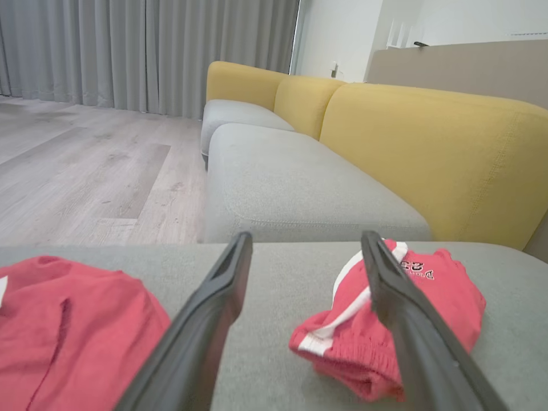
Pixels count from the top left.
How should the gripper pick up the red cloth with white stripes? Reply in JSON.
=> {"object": "red cloth with white stripes", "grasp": "pinch a raised fold between the fingers", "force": "gentle but firm", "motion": "lift slowly straight up", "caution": "avoid pinching the seat fabric underneath"}
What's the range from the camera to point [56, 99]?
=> Approximately 3.08 meters.
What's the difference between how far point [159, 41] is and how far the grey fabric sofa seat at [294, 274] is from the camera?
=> Approximately 2.74 meters.
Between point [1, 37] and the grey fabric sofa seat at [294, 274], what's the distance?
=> Approximately 3.91 meters.
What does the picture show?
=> Two dark gripper fingers reach over a grey seat with two pieces of red cloth on it, with a yellow-backed sofa, a pale wood floor and grey curtains beyond.
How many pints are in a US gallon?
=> 8 pints
